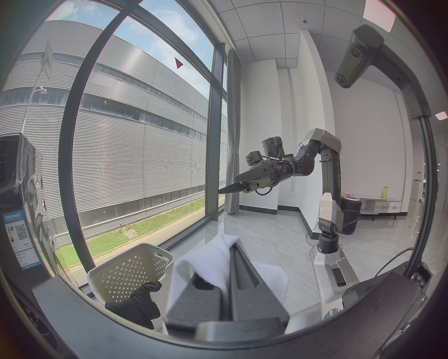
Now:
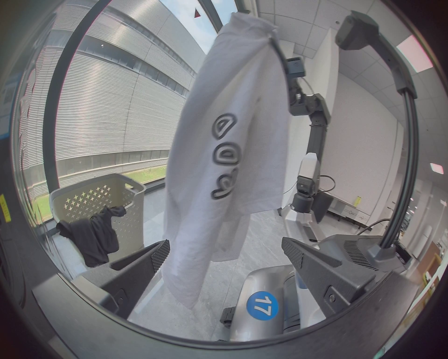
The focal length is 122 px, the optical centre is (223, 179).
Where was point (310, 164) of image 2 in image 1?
[327, 206]
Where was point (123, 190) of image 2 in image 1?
[153, 257]
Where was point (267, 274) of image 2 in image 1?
[305, 315]
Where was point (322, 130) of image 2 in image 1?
[332, 164]
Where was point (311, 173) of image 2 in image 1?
[330, 216]
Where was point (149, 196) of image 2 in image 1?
[176, 250]
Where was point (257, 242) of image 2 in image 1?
[292, 276]
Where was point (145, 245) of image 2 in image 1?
hidden
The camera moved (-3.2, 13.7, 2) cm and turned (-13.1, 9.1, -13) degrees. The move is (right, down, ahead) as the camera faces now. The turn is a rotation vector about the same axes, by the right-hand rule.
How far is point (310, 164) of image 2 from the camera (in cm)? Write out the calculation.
In image 1: (327, 206)
Lens distortion: too large to triangulate
Depth ≈ 39.0 cm
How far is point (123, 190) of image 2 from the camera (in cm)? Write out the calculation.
In image 1: (153, 257)
Lens distortion: too large to triangulate
Depth ≈ 50.8 cm
